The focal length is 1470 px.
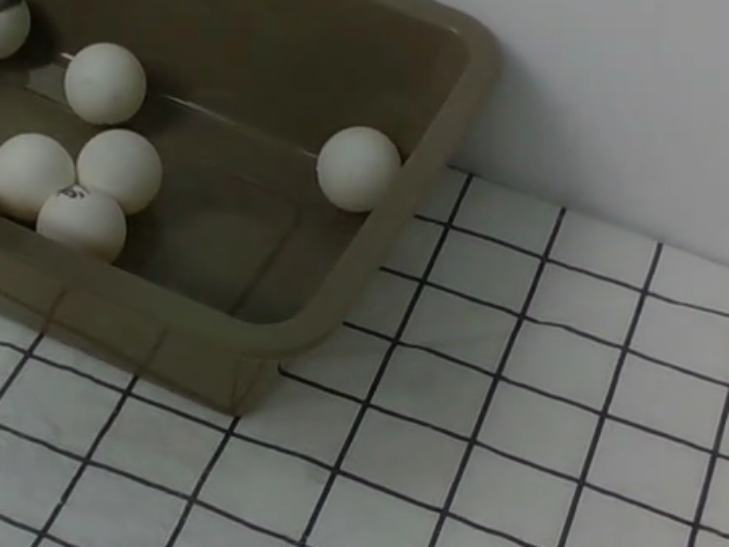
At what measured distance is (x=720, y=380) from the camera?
673 mm

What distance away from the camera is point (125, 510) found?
22.97 inches

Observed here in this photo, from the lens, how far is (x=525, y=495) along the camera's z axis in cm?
61.7

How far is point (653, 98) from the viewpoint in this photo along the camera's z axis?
26.69 inches

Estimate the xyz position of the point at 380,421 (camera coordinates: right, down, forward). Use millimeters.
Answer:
(7, 63, 633)

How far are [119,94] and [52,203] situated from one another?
3.38 inches

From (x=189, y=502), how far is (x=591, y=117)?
0.262m

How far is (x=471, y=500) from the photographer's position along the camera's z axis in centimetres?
61.1

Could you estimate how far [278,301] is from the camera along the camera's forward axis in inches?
26.35

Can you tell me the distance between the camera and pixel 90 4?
0.742 meters

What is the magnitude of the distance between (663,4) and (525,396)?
0.175 meters

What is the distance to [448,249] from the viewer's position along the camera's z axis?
27.81 inches

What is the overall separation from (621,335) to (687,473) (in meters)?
0.076

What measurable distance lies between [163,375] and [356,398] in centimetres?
8.5

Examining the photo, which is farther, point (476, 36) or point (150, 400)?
point (476, 36)

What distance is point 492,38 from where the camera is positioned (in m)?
0.673

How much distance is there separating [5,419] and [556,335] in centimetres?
25.0

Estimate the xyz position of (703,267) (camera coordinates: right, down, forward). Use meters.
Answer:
(0.159, -0.002, 0.720)

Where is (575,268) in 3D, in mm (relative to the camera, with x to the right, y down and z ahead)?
(98, -2, 709)

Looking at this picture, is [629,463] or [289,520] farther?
[629,463]
